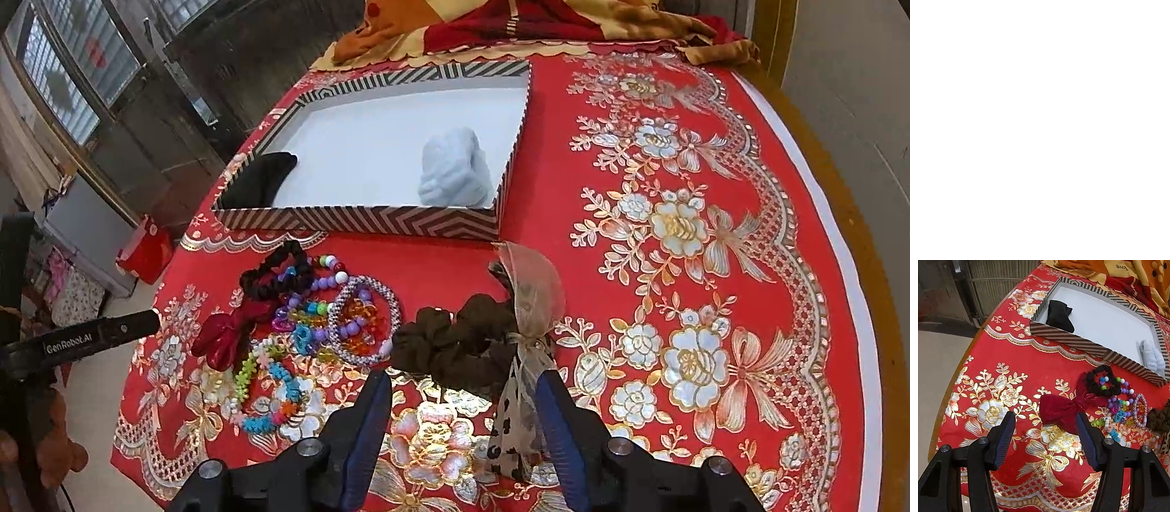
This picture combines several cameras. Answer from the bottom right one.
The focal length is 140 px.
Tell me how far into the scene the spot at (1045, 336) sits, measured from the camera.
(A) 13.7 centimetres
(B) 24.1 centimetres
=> B
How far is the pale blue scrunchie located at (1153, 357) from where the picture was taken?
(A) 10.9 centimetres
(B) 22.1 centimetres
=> B
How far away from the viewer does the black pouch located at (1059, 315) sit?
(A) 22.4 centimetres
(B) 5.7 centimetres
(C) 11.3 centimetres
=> A
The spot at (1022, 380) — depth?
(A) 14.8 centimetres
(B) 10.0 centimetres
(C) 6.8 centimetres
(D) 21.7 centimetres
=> D
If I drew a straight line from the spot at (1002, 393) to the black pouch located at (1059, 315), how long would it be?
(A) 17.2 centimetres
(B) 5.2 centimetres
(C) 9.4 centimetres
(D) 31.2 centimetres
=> A
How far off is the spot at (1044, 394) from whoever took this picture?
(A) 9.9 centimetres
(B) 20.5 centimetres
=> B
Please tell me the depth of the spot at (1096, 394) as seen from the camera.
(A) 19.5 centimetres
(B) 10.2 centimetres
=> A
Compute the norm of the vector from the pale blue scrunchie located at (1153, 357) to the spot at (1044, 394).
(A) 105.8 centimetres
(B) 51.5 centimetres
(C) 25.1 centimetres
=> C
